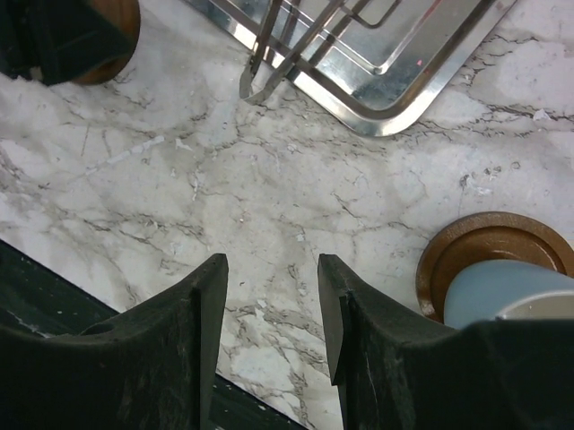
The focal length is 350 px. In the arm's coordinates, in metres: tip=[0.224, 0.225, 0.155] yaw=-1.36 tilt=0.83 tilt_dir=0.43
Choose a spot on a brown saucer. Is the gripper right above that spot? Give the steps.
Brown saucer: at (482, 236)
Spot straight below the gripper: (318, 226)
Offset right in the image ≈ 0.121 m
Offset up in the image ≈ -0.005 m
Image right, in the arm's axes = (cos(yaw), sin(yaw)) = (cos(-1.36), sin(-1.36)) = (0.209, -0.978)
Image up, in the arm's axes = (-sin(yaw), cos(yaw)) = (0.978, 0.209)
Move = offset right * image right + offset up * image up = 0.121 * (0.209, -0.978) + (-0.005) * (0.978, 0.209) = (0.020, -0.119) m
Target = tip + move = (0.224, 0.225) + (0.020, -0.119) = (0.244, 0.106) m
Distance to move = sqrt(0.020^2 + (-0.119)^2) = 0.121 m
Lined up (within 0.02 m)? 0.121 >= 0.02, so no
